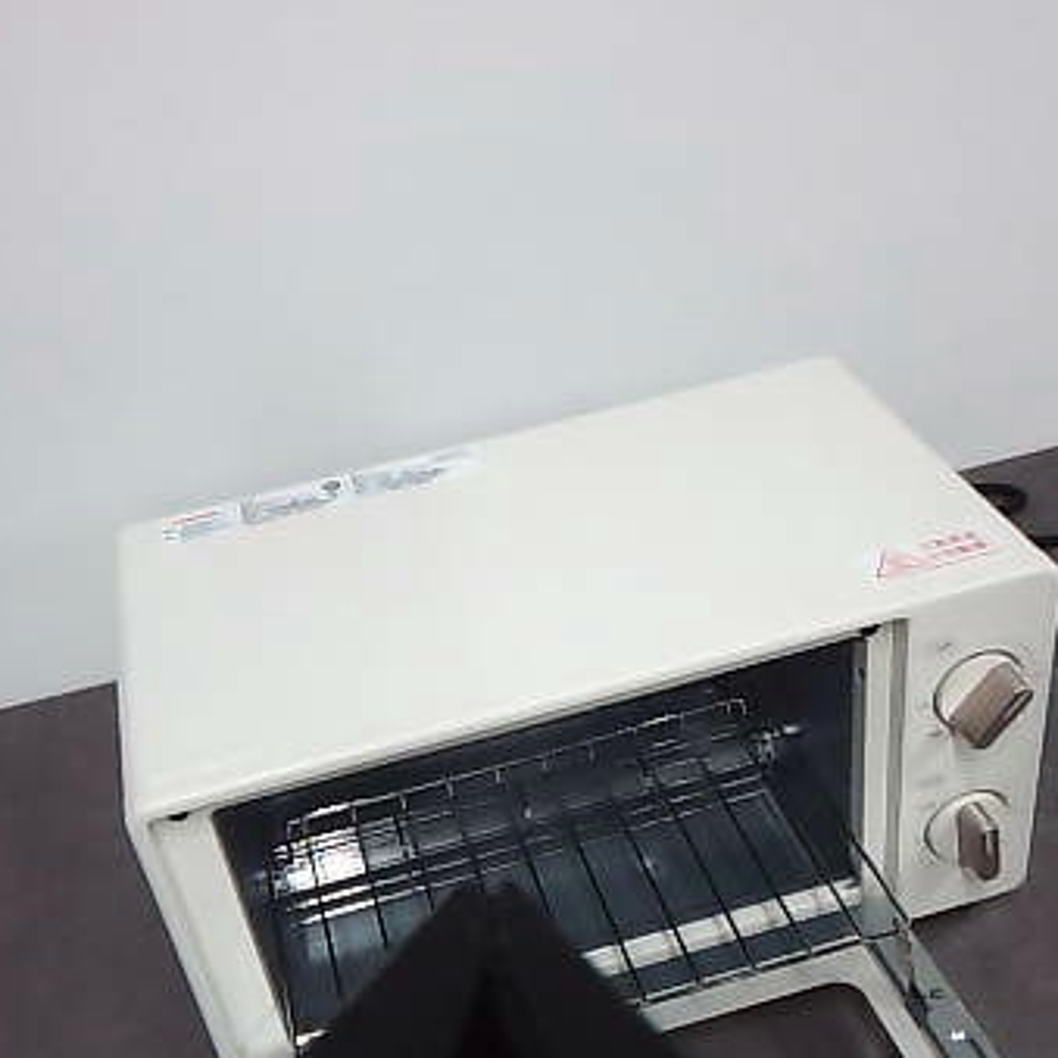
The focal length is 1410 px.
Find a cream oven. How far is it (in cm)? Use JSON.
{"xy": [688, 666], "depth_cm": 52.1}
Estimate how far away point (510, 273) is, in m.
0.830
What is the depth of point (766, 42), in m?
0.784
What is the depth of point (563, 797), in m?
0.720
